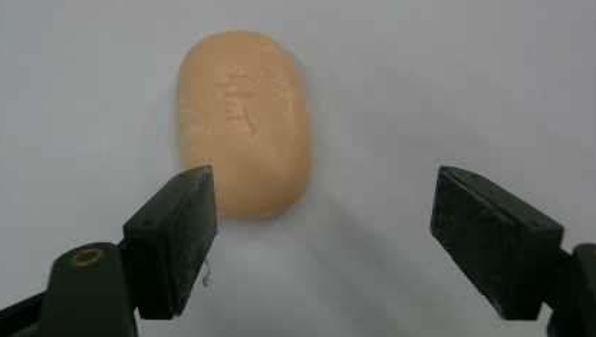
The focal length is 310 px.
**the depth at the spot at pixel (x=114, y=162)? Tell me briefly.**
It's roughly 5.8 inches from the lens.

**What is the distance between the camera and the spot at pixel (x=66, y=172)? Tell me briefly.**
Maybe 5.7 inches.

**The spot at pixel (x=546, y=217) further away than the spot at pixel (x=410, y=81)? Reply YES or NO.**
NO

**The spot at pixel (x=354, y=258) is how far from the camera? Tell me briefly.**
About 5.4 inches.

**Along the viewing direction, how far away is the spot at pixel (x=91, y=179)? Tell me briefly.**
Maybe 5.7 inches.

**How much distance separates the camera from the spot at pixel (x=59, y=50)? Tell me briefly.**
6.5 inches from the camera.

